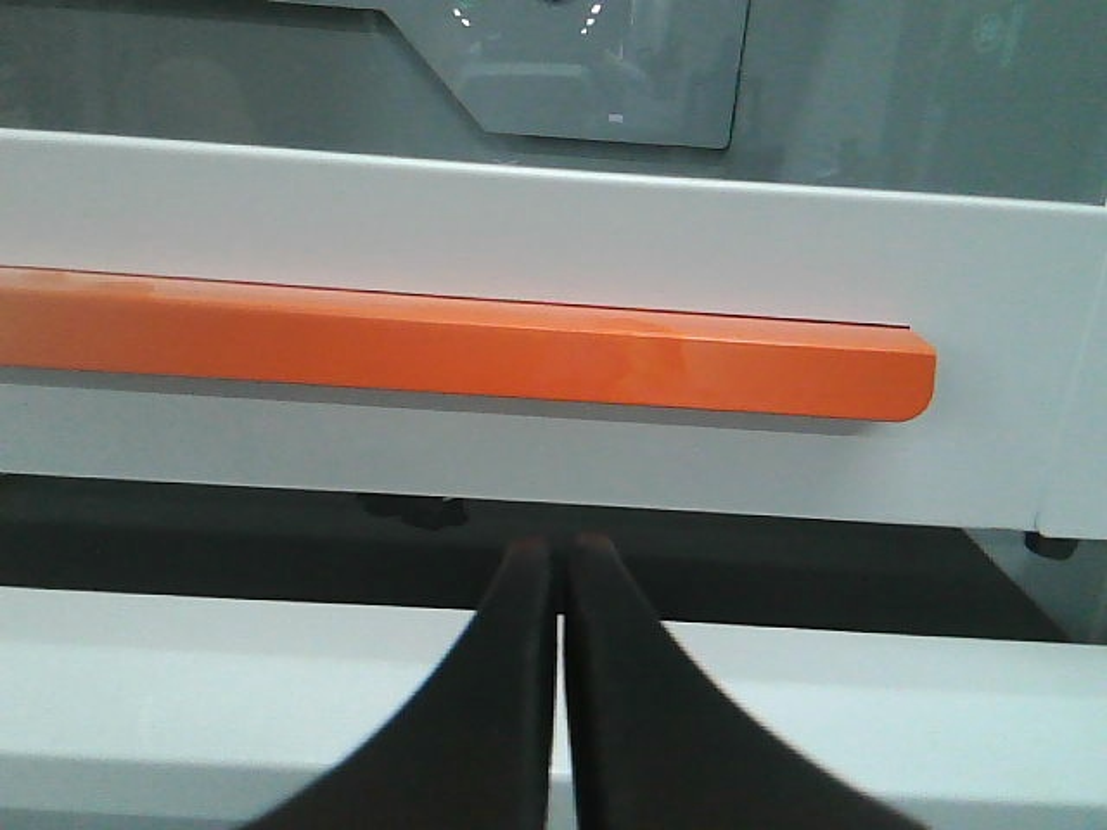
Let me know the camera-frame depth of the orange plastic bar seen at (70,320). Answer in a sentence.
The orange plastic bar seen at (70,320) is at a depth of 224 mm.

